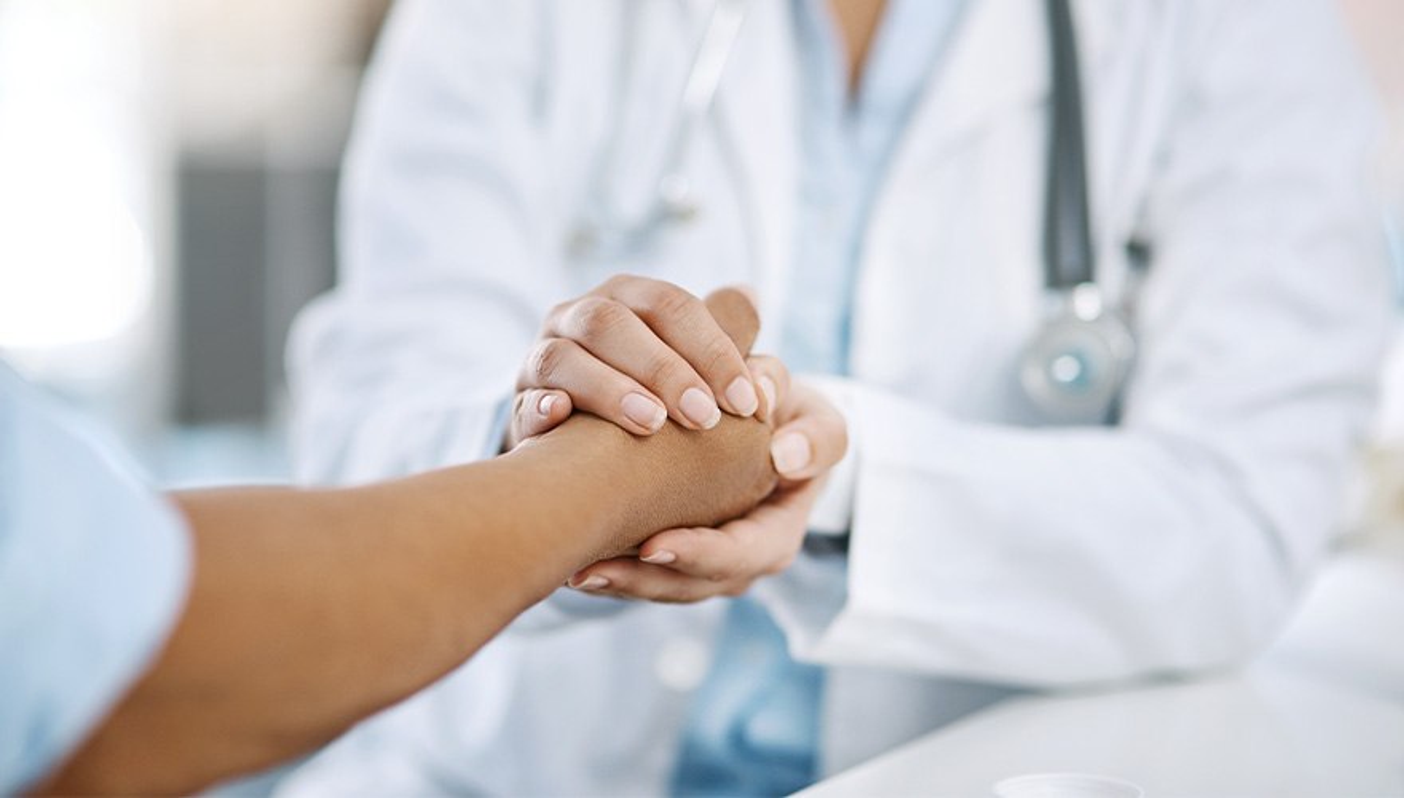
**Question:** I'd like the distance from the camera to the stethoscope chest piece. (Unit: mm) Digits only.
**Answer:** 819

**Question:** How much jaw opening does the stethoscope chest piece require, in mm? Digits only.
**Answer:** 49

